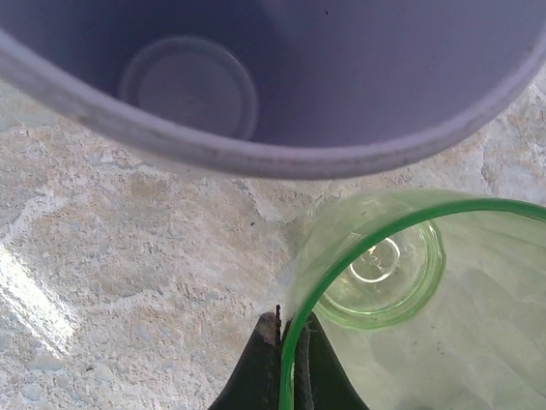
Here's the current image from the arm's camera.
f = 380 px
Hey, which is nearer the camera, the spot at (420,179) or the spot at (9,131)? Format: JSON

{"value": "spot at (9,131)"}

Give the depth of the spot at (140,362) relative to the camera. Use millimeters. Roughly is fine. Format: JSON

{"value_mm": 151}

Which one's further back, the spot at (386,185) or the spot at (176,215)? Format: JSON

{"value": "spot at (386,185)"}

